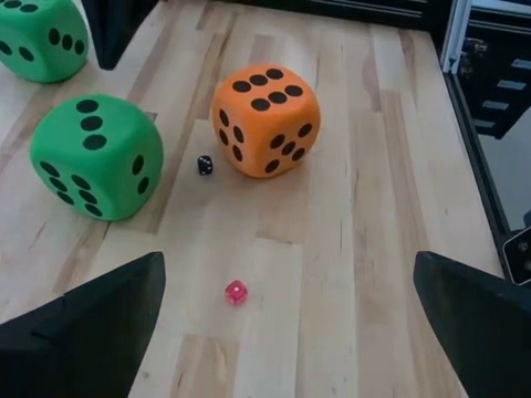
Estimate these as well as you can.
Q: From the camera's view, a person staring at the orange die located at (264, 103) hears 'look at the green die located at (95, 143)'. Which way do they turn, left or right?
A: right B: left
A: B
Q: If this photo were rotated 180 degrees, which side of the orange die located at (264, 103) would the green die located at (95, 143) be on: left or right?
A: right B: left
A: A
